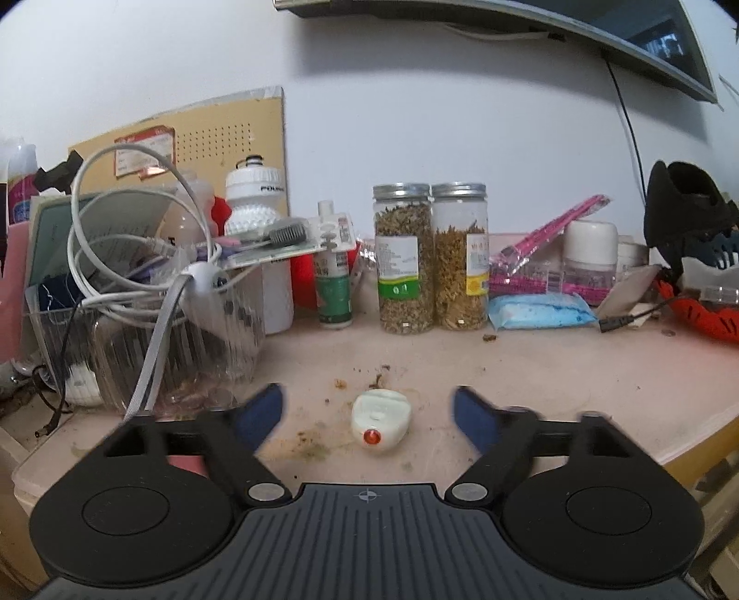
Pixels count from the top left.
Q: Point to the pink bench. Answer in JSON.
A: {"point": [578, 369]}
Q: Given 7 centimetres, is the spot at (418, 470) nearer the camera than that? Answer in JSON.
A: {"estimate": false}
